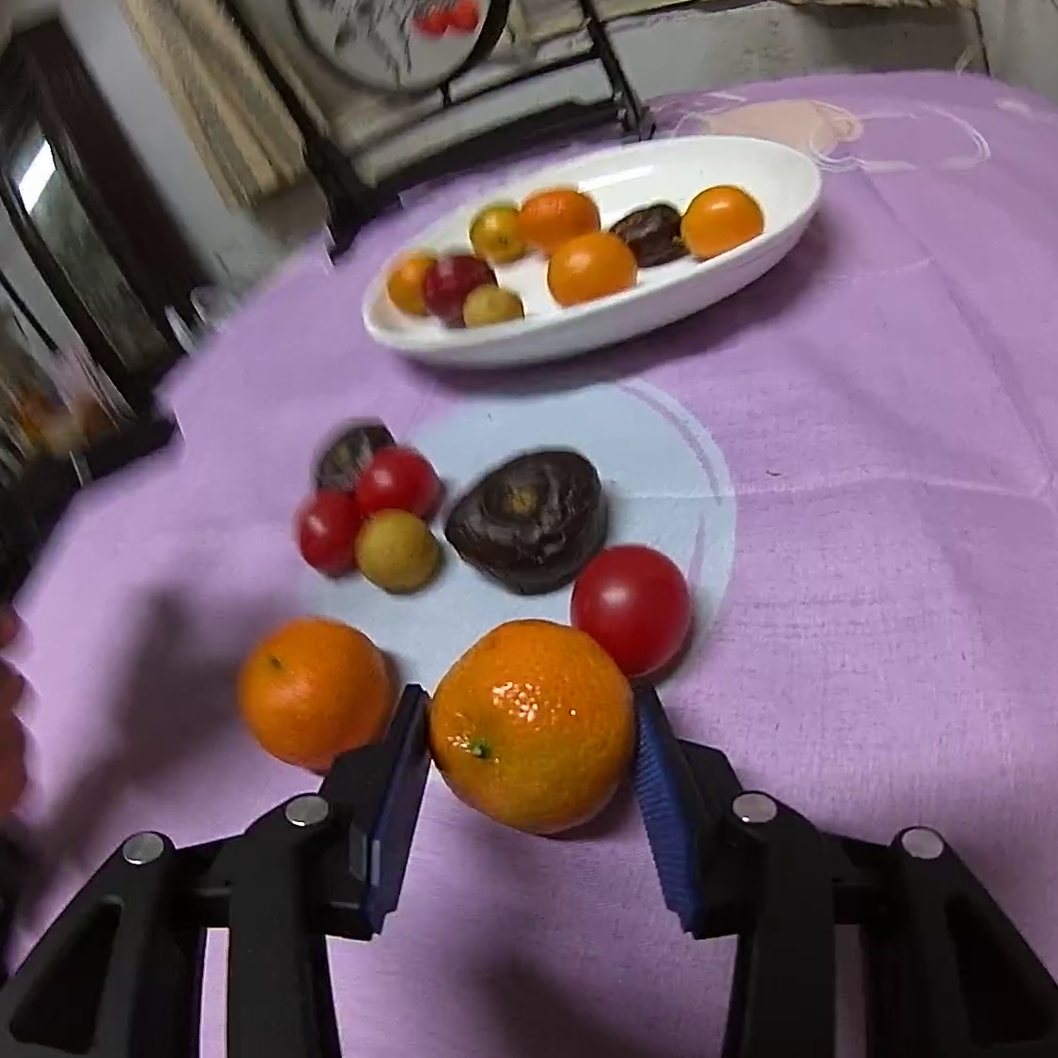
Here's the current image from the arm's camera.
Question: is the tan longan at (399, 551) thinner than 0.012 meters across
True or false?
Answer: false

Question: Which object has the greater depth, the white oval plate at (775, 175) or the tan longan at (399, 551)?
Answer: white oval plate

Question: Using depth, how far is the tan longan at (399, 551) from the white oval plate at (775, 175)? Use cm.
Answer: 27.6

